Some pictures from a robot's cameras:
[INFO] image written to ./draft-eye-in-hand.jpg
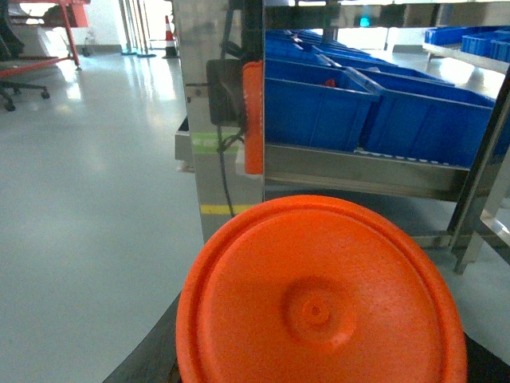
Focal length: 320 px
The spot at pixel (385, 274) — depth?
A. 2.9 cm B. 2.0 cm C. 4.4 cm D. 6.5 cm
D.
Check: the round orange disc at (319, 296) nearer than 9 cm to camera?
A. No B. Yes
B.
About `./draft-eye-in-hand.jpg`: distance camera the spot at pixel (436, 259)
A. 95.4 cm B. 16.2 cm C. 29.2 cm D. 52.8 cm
A.
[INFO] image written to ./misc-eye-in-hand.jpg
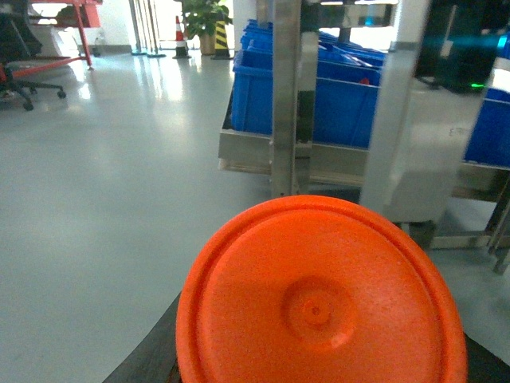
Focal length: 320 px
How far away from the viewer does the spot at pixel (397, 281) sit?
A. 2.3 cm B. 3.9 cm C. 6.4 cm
C.
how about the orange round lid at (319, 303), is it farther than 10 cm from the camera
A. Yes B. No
B.
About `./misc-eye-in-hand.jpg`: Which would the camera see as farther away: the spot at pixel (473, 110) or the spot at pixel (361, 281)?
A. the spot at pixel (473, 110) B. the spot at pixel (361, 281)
A.
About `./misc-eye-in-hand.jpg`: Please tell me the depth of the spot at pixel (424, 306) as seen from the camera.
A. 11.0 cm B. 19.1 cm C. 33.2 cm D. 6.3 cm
D.
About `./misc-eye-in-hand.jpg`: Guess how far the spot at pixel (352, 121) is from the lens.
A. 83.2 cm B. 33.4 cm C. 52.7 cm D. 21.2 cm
A.
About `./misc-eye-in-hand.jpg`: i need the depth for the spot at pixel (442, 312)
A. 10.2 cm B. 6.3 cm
B.
